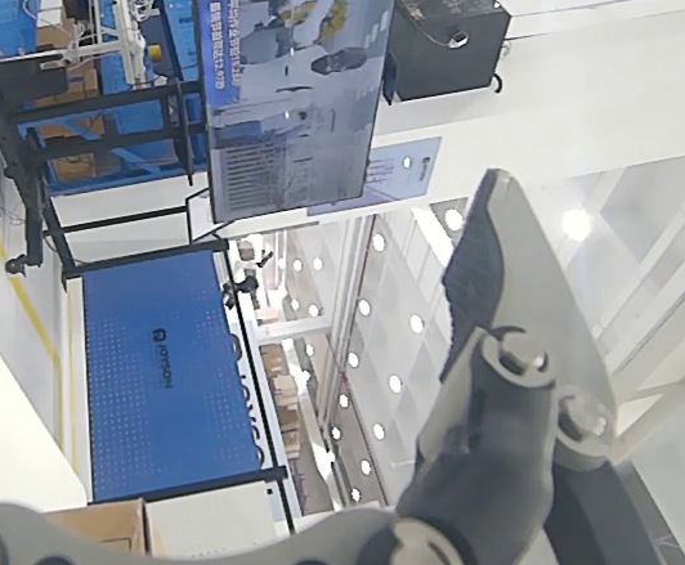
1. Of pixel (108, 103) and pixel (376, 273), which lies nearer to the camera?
pixel (108, 103)
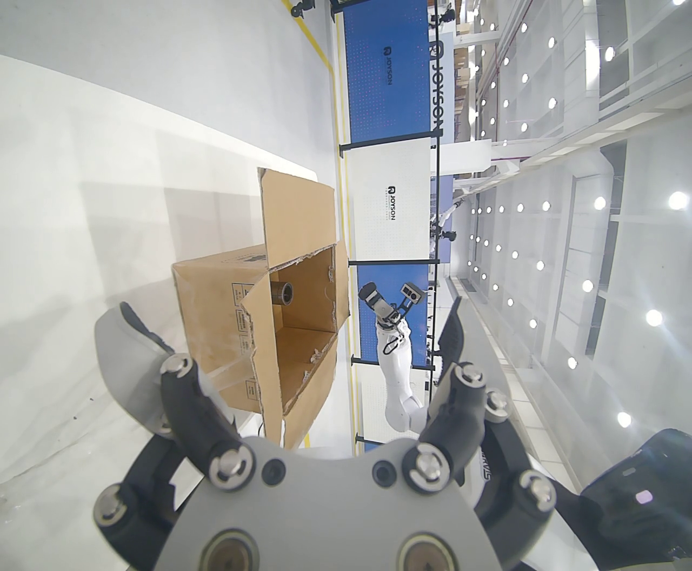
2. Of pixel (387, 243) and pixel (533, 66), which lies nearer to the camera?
pixel (387, 243)
